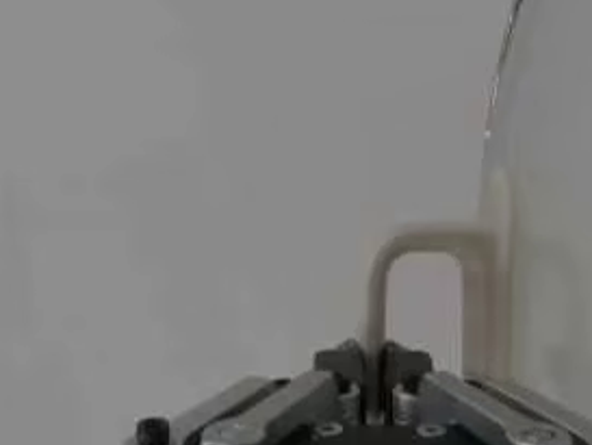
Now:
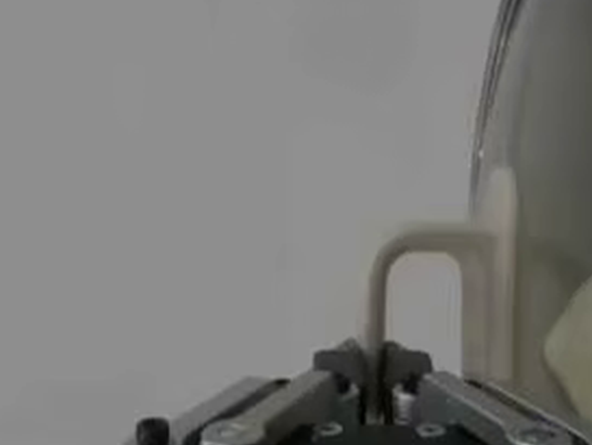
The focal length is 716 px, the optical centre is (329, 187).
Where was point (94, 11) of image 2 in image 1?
out of view
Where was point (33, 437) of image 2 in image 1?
[109, 53]
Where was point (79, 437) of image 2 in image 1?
[154, 48]
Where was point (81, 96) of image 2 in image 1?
out of view
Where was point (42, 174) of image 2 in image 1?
out of view
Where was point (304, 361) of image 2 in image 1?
out of view
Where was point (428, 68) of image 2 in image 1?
out of view
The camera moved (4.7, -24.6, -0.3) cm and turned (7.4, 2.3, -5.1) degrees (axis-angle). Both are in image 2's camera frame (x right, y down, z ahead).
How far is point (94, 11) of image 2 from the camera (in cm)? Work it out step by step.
In image 1: out of view, so can't triangulate
Estimated depth ≈ 57.2 cm
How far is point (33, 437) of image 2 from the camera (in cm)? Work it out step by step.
In image 1: (109, 53)
Lens distortion: small
Corrected for the turn = (109, 53) rotated by (-7.4, -2.3, 5.1) degrees = (90, 126)
Shift in y = 126 - 437 = -311 px
Pixels from centre = 126 - 187 = -61 px
Depth = (focal length * move down - pixels from centre * move ahead) / shift = (716 * (-24.6) - (-61) * (-0.3)) / (-311) = (-17613.6 - 18.3) / (-311) = -17631.9 / (-311) = 56.7 cm
